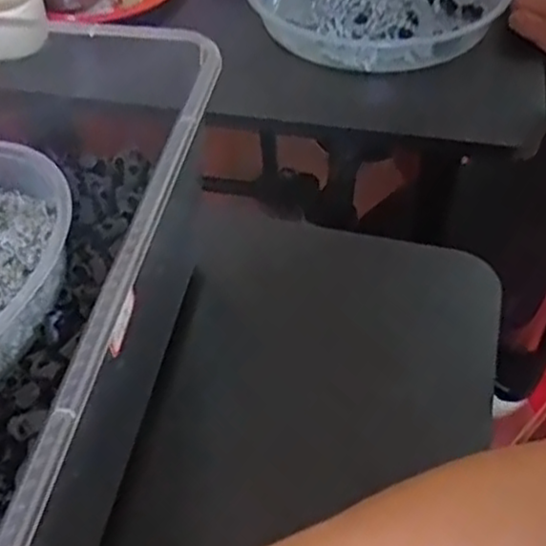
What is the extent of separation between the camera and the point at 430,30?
0.62 meters

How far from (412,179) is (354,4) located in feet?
0.65

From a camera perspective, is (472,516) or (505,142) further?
(505,142)

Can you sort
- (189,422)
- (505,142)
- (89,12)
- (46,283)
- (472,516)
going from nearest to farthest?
(472,516)
(46,283)
(189,422)
(505,142)
(89,12)

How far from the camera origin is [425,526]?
30.1 centimetres

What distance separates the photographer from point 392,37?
2.045ft

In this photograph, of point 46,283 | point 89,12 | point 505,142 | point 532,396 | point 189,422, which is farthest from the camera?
point 532,396

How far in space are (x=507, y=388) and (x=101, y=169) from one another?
914mm

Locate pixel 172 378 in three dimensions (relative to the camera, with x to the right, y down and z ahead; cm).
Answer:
(-5.8, 6.1, 43.2)

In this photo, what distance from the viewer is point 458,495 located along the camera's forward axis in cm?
31.0

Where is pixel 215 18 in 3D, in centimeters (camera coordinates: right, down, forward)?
(-5.4, -23.9, 69.3)

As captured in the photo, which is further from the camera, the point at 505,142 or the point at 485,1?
the point at 485,1

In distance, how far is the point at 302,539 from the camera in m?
0.28

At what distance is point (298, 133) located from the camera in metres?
0.56

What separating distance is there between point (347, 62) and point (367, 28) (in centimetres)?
6.0

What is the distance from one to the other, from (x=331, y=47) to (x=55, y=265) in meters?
0.34

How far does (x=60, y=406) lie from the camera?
9.34 inches

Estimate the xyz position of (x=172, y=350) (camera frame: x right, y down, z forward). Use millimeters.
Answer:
(-58, 45, 433)

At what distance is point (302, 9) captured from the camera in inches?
26.30

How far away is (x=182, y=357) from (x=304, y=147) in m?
0.21

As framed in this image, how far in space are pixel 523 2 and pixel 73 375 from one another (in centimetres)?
53.0

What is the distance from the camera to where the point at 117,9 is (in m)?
0.69
